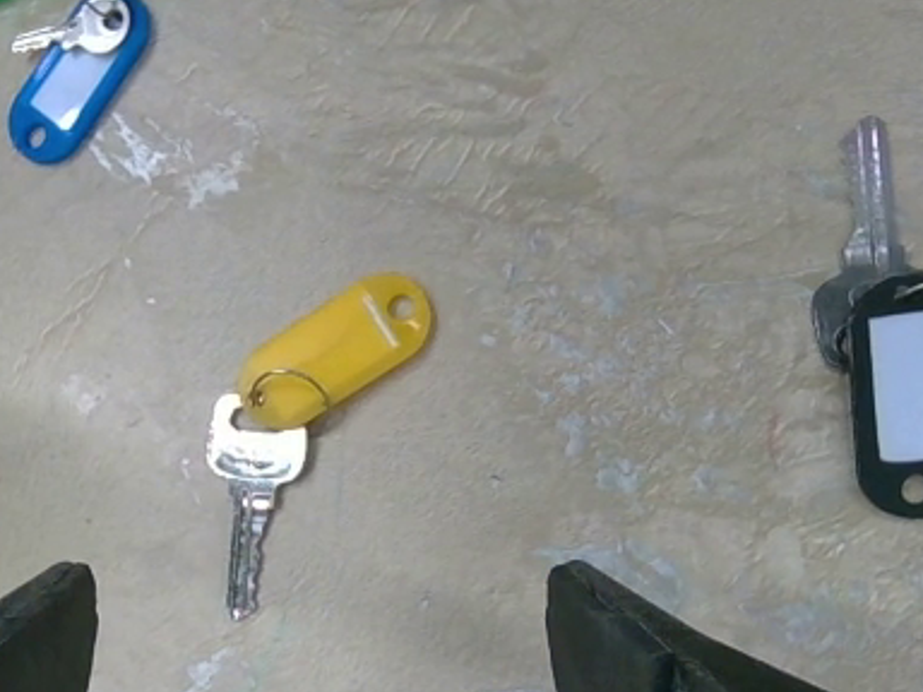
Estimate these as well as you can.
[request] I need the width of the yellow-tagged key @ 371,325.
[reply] 2.2 centimetres
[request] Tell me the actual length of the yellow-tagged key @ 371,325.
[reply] 4.9 centimetres
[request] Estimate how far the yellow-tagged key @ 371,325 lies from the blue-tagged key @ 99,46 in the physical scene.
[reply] 10.2 centimetres
